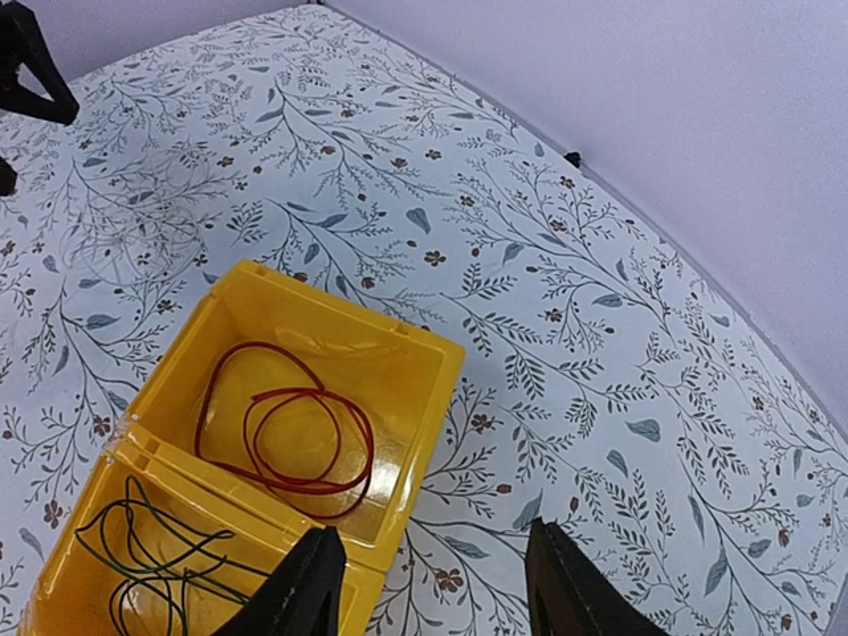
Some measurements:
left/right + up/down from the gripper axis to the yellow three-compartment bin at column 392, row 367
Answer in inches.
0.8 to the left, 2.0 down
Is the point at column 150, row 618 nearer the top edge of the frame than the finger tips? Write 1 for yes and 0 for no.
0
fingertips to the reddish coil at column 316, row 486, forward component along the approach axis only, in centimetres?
12.3
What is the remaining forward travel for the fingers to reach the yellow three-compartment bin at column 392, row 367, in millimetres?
159
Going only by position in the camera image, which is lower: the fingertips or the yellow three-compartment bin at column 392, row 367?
the fingertips
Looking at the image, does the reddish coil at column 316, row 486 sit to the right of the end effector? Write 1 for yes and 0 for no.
0
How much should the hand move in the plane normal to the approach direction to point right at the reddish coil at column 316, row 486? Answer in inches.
2.6 to the left, 4.5 down
